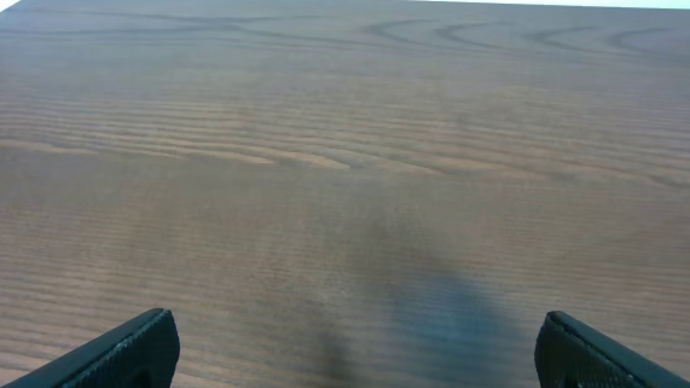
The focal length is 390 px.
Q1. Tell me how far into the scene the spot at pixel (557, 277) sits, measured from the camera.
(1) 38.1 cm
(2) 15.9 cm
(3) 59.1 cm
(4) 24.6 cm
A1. 4

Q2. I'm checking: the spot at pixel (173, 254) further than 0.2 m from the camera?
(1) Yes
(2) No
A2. 1

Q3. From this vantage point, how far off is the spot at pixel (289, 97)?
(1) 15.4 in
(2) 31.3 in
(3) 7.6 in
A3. 1

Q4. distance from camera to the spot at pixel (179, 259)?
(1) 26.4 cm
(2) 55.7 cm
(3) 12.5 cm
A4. 1

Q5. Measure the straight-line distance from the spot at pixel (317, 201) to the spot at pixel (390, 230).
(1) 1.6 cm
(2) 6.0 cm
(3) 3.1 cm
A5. 2

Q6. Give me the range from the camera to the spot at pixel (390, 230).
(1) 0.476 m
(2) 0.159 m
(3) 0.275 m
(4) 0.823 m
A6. 3

